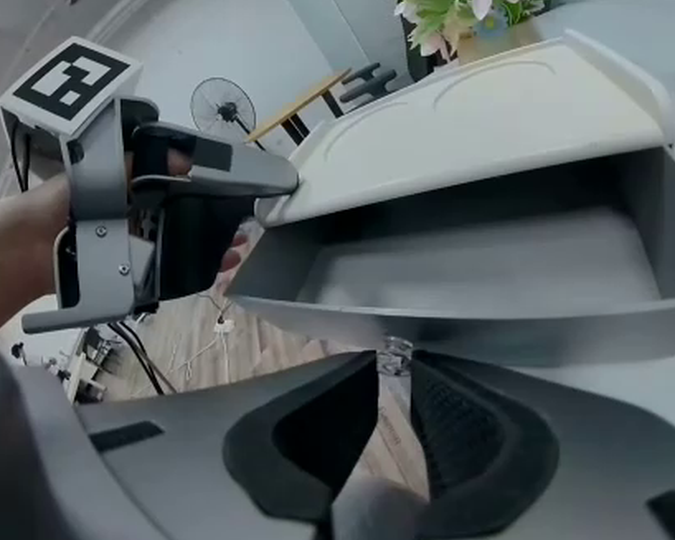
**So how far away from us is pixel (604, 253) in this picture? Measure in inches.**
3in

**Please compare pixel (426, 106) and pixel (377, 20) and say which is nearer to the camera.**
pixel (426, 106)

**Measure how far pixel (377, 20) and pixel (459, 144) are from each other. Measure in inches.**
77in

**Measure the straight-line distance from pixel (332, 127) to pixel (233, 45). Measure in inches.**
132in

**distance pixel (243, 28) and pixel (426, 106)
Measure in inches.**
137in

